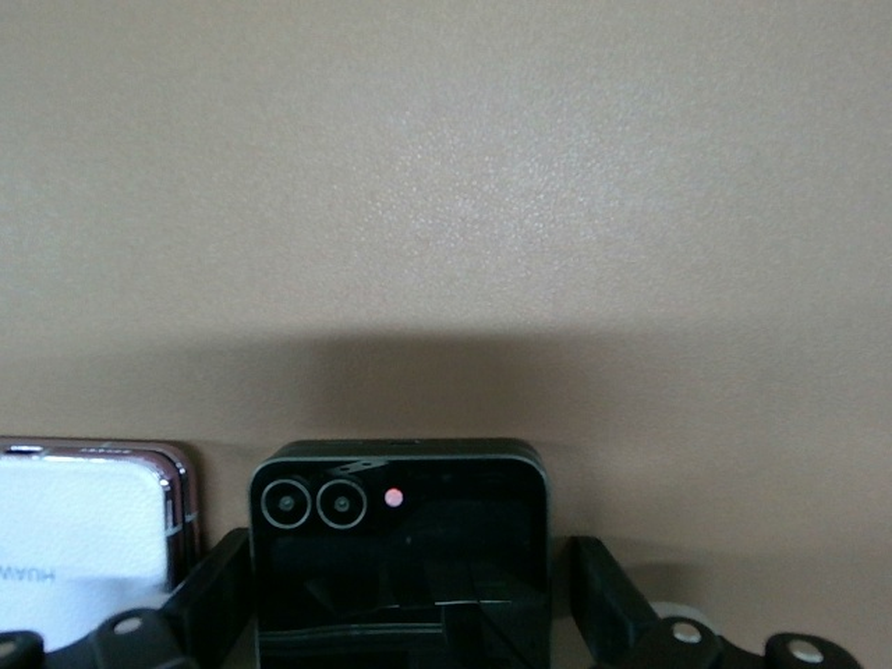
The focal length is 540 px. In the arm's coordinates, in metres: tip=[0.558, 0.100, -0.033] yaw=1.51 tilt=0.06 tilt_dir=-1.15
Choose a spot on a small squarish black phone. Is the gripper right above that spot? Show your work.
Small squarish black phone: pixel (402, 551)
Where the gripper would land: (416, 544)
Error right in the picture: about 0.001 m
Error up in the picture: about 0.018 m
Picture right, in the arm's axes = (cos(yaw), sin(yaw)) = (cos(1.51), sin(1.51)) = (0.061, 0.998)
Picture up, in the arm's axes = (-sin(yaw), cos(yaw)) = (-0.998, 0.061)
Move = error right * picture right + error up * picture up = 0.001 * (0.061, 0.998) + 0.018 * (-0.998, 0.061) = (-0.018, 0.002) m
Goal = tip + move = (0.558, 0.100) + (-0.018, 0.002) = (0.540, 0.102) m
Length of the move = sqrt((-0.018)^2 + 0.002^2) = 0.018 m
Lined up (within 0.02 m)? 0.018 < 0.02, so yes
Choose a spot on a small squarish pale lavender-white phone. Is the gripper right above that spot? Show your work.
Small squarish pale lavender-white phone: pixel (82, 530)
Where the gripper would land: (416, 544)
Error right in the picture: about -0.076 m
Error up in the picture: about 0.022 m
Picture right, in the arm's axes = (cos(yaw), sin(yaw)) = (cos(1.51), sin(1.51)) = (0.061, 0.998)
Picture up, in the arm's axes = (-sin(yaw), cos(yaw)) = (-0.998, 0.061)
Move = error right * picture right + error up * picture up = -0.076 * (0.061, 0.998) + 0.022 * (-0.998, 0.061) = (-0.027, -0.075) m
Goal = tip + move = (0.558, 0.100) + (-0.027, -0.075) = (0.531, 0.025) m
Length of the move = sqrt((-0.027)^2 + (-0.075)^2) = 0.080 m
Lined up (within 0.02 m)? 0.080 >= 0.02, so no
